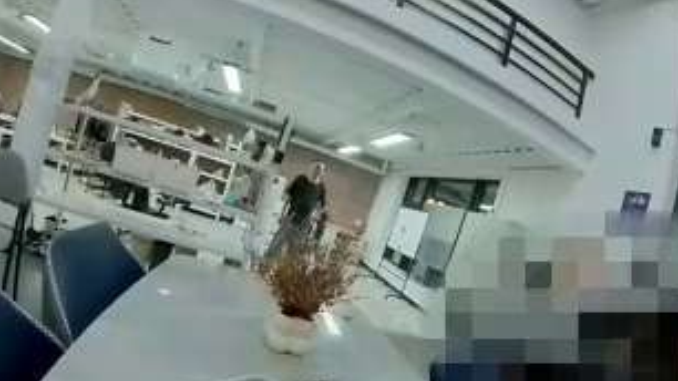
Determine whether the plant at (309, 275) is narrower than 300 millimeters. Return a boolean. true
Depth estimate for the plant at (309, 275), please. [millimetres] approx. 603 millimeters
